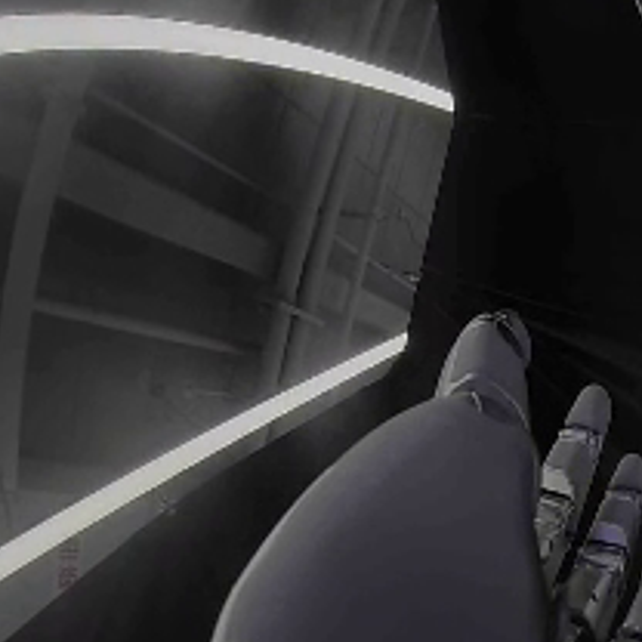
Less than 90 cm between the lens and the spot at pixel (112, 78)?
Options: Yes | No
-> No
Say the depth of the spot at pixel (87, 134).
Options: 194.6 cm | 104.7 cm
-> 194.6 cm
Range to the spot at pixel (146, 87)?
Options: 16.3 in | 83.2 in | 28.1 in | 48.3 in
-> 83.2 in
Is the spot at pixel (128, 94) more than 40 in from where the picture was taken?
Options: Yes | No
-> Yes
